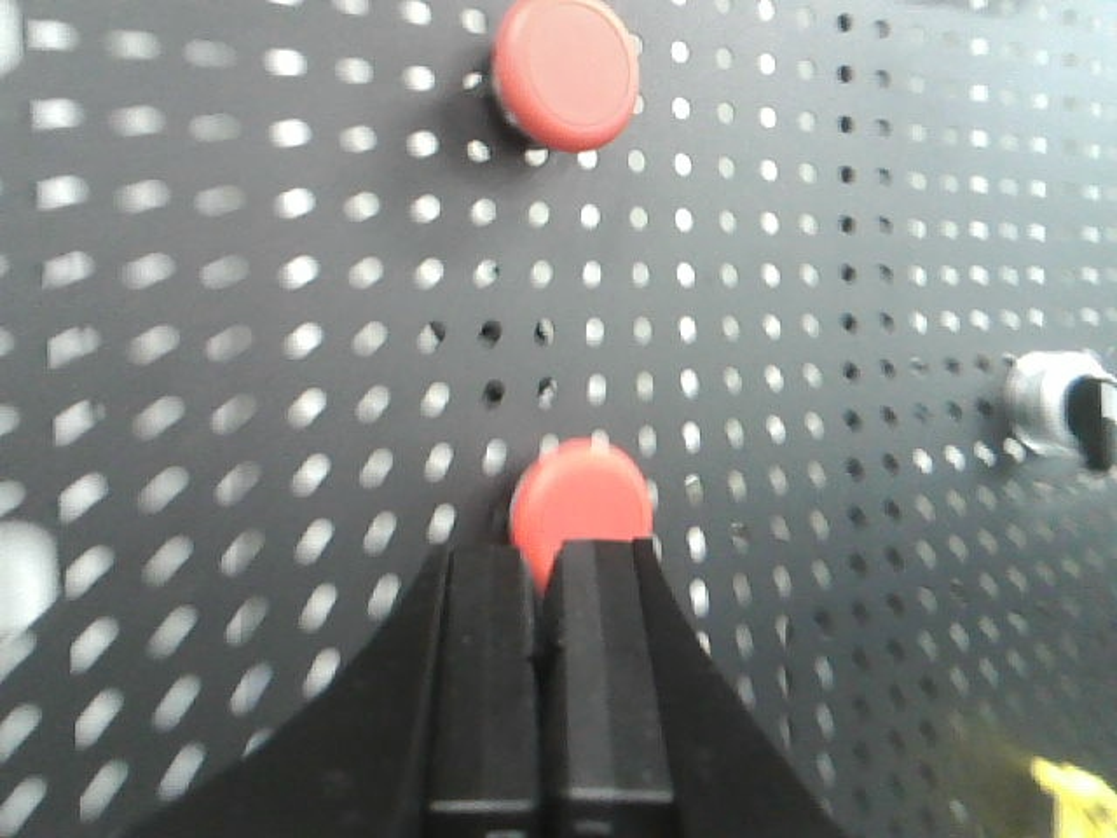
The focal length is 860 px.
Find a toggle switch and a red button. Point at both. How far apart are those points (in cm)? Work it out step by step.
Toggle switch: pixel (1069, 407), depth ~ 30.8 cm
Red button: pixel (580, 498), depth ~ 21.4 cm
Offset in the image plane ~ 17.9 cm
Depth offset = 30.8 - 21.4 = 9.4 cm
Straight-line distance = sqrt(offset in the image plane**2 + depth offset**2) = sqrt(17.9**2 + 9.4**2) = 20.2 cm
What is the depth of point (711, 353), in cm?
25.5
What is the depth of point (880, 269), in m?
0.29
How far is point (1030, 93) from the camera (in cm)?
31.9
